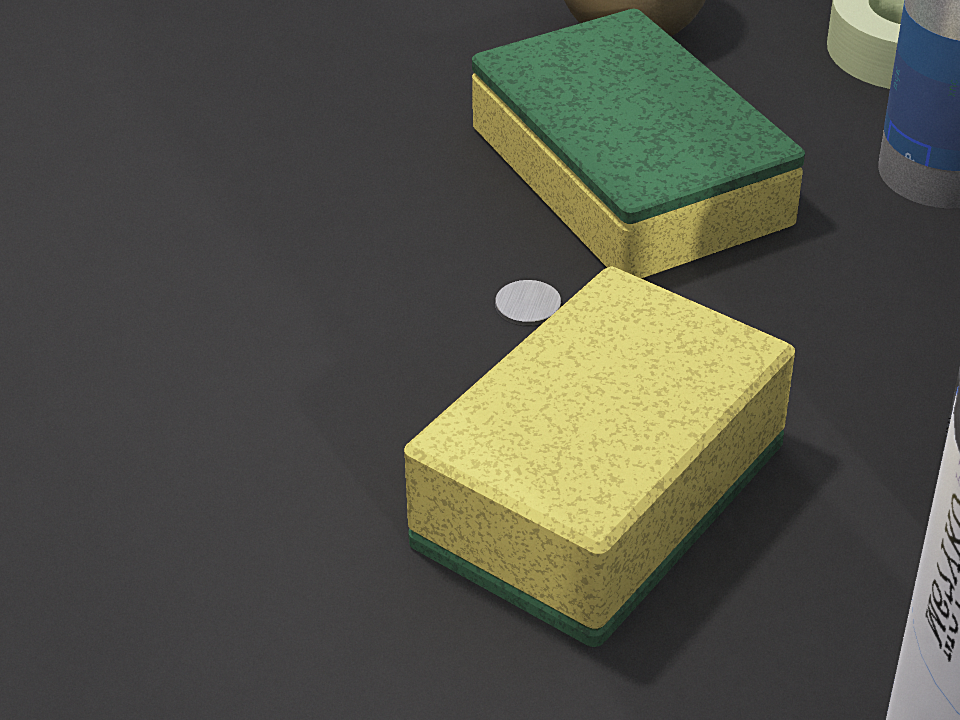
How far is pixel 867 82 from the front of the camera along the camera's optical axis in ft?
2.168

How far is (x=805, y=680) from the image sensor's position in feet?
1.493

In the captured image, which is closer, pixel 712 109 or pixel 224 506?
pixel 224 506

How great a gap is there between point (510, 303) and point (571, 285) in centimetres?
2.2

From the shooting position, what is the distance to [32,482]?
1.674 ft

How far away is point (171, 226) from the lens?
0.599 metres

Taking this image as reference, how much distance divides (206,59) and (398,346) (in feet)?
0.592

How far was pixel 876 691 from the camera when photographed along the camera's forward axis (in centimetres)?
45.2

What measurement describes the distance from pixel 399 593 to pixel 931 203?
23.8 centimetres

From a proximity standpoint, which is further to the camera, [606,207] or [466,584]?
[606,207]

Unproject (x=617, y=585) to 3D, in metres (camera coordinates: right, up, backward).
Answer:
(0.034, -0.056, -0.455)

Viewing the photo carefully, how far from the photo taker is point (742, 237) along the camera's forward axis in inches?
23.03

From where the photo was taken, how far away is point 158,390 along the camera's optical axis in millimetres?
539

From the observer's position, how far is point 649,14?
65.0 centimetres

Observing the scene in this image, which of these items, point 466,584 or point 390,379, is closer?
point 466,584

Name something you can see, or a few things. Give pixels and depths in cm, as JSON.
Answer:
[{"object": "sponge", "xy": [597, 452], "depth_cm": 46.4}]

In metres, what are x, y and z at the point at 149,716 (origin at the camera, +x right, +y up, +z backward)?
(-0.081, -0.087, -0.448)

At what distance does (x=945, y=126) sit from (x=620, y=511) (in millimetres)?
209
